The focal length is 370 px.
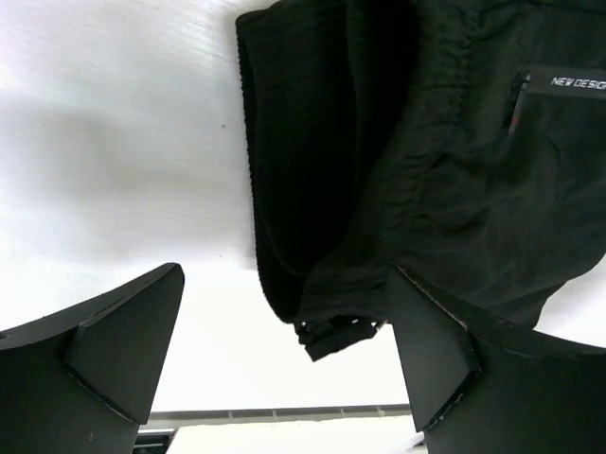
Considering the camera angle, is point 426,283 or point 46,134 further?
point 46,134

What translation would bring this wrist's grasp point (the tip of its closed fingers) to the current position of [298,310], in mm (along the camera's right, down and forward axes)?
(7, 27, 52)

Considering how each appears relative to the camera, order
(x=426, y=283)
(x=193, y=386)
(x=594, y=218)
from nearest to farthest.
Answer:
1. (x=426, y=283)
2. (x=594, y=218)
3. (x=193, y=386)

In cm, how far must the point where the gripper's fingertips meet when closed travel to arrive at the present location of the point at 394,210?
5.9

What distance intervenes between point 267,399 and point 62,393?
336 millimetres

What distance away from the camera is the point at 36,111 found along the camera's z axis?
0.499ft

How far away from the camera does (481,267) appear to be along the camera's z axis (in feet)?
0.74

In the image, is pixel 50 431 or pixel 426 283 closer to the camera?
pixel 50 431

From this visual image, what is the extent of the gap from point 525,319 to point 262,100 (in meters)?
0.27

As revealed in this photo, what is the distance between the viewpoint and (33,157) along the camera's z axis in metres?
0.16

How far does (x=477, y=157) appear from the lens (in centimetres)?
20.1

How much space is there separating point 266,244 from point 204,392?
0.20 metres

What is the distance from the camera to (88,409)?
8.5 cm

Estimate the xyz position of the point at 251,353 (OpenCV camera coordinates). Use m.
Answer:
(-0.037, 0.103, 0.313)

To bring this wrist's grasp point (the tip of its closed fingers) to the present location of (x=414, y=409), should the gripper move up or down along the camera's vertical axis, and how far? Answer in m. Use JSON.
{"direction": "down", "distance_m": 0.039}

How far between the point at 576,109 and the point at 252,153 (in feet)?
0.59

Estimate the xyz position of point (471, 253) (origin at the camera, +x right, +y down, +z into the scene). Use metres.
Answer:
(0.103, 0.014, 0.217)

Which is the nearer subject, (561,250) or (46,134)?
(46,134)

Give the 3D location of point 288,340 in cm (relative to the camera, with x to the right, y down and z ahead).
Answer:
(-0.6, 9.3, 31.2)

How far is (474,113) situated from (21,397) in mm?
200

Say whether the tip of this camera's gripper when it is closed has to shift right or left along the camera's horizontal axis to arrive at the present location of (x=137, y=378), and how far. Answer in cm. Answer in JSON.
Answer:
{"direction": "left", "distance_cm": 4.2}

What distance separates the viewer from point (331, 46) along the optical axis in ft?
0.50

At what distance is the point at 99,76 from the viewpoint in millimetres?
149

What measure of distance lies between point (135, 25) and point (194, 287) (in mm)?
155

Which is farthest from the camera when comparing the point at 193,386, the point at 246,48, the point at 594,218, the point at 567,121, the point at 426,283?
the point at 193,386

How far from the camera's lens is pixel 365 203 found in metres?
0.17

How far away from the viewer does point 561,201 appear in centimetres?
23.8
